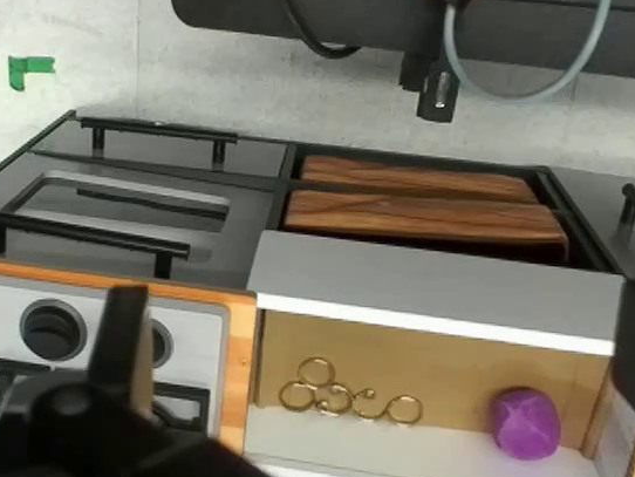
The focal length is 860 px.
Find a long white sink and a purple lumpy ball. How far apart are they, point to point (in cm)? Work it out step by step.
Long white sink: pixel (437, 278), depth ≈ 79.8 cm
Purple lumpy ball: pixel (525, 423), depth ≈ 78.7 cm
Offset in the image plane ≈ 15.4 cm
Depth offset = 79.8 − 78.7 = 1.1 cm
Straight-line distance = √(offset in the image plane² + depth offset²) = √(15.4² + 1.1²) = 15.4 cm
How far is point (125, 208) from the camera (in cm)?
97.0
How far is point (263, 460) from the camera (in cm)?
79.7
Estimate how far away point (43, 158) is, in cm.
110.4
